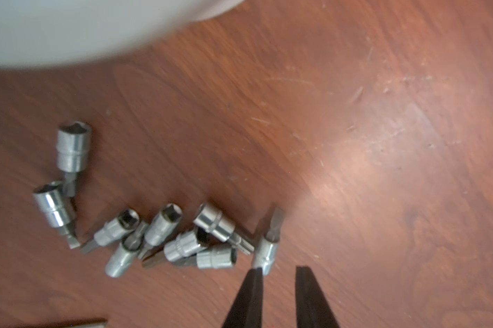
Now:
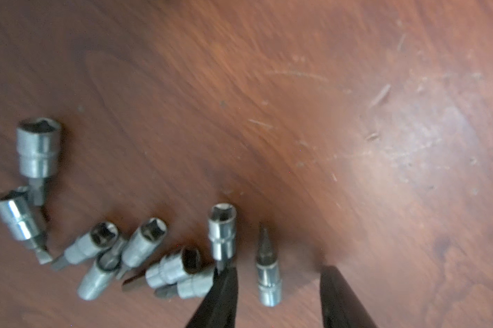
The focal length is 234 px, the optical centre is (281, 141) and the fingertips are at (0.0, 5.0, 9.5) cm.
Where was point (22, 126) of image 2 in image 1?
[61, 128]
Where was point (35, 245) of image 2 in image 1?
[67, 231]
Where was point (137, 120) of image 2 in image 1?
[157, 120]
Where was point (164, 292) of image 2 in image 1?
[182, 262]
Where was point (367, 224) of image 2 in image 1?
[350, 201]
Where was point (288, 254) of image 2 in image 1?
[284, 229]
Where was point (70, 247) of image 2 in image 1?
[99, 231]
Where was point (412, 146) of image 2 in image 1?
[382, 135]
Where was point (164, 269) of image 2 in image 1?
[180, 244]
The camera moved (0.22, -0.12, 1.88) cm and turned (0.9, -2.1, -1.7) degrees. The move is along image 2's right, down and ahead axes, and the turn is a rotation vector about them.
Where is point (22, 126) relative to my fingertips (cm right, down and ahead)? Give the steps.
Match in image 1: (61, 128)
Lens distortion: small
With the camera's turn undone = (61, 128) rotated by (-0.9, 2.1, 1.7) degrees = (77, 126)
Parallax in x = 77 - 22 = 55 px
Pixels from centre = 77 - 281 = -204 px
Depth = (focal length * move right - pixels from centre * move ahead) / parallax = (234 * 0.22 - (-204) * 1.88) / 55 = (51.48 - (-383.52)) / 55 = 435 / 55 = 7.9 cm
Right of the camera = (x - centre x) * depth / focal length = (22 - 281) * 7.9 / 234 = -8.7 cm
Down from the camera = (y - centre y) * depth / focal length = (126 - 141) * 7.9 / 234 = -0.5 cm
From the fingertips = (right, down, depth) - fingertips = (-8.7, -0.5, 7.9) - (0.0, 5.0, 9.5) = (-8.7, -5.5, -1.6) cm
Between the fingers? no
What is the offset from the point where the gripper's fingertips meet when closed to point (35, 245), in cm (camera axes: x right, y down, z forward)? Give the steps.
Match in image 1: (67, 231)
Lens distortion: small
With the camera's turn undone = (67, 231) rotated by (-0.9, 2.1, 1.7) degrees = (79, 226)
Parallax in x = 79 - 35 = 44 px
Pixels from centre = 79 - 281 = -202 px
Depth = (focal length * move right - pixels from centre * move ahead) / parallax = (234 * 0.22 - (-202) * 1.88) / 44 = (51.48 - (-379.76)) / 44 = 431.24 / 44 = 9.8 cm
Right of the camera: about -10.4 cm
Down from the camera: about 4.1 cm
From the fingertips = (right, down, depth) - fingertips = (-10.4, 4.1, 9.8) - (0.0, 5.0, 9.5) = (-10.4, -0.9, 0.3) cm
Between the fingers? no
